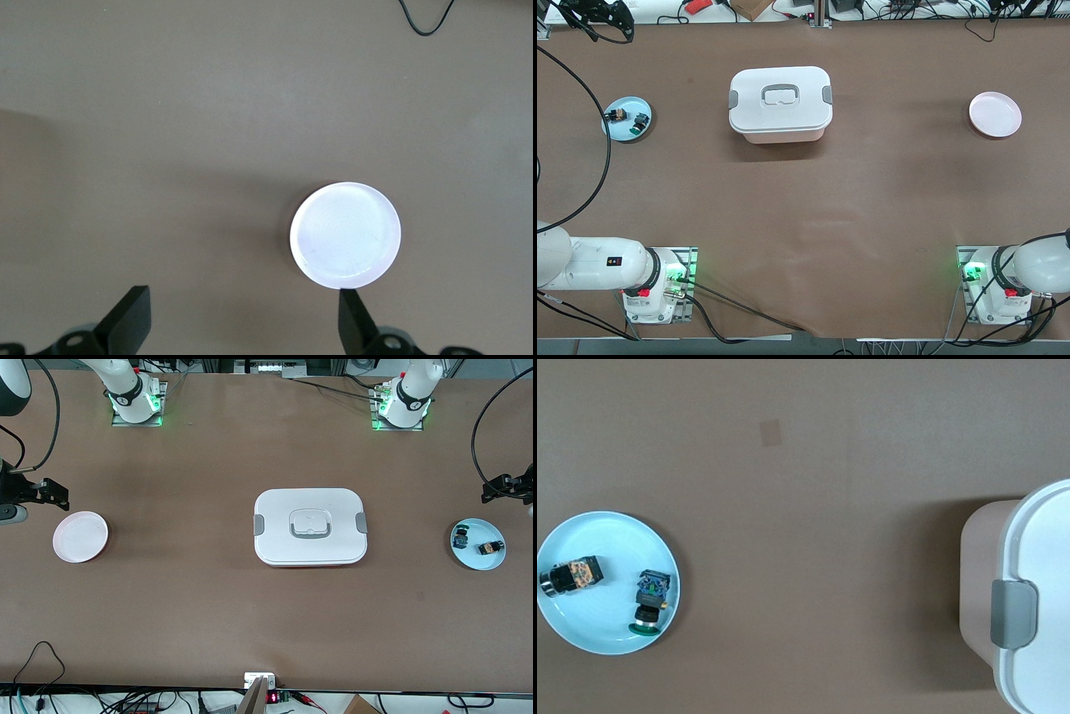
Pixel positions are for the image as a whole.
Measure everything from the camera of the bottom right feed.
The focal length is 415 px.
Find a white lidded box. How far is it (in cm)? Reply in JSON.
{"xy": [1041, 600], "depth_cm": 37.4}
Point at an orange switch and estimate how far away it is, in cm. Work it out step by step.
Pixel: (574, 576)
Endpoints: (542, 585), (600, 567)
Apparent span = √((600 - 542)² + (585 - 567)²) = 61 px
True span ≈ 7.2 cm
Depth = focal length × true span / apparent span = 415 × 7.2 / 61 = 49.0 cm
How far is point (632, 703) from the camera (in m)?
0.563
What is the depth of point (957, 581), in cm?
52.7
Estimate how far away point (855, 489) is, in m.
0.509
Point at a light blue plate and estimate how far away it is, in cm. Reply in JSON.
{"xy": [604, 533], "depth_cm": 52.1}
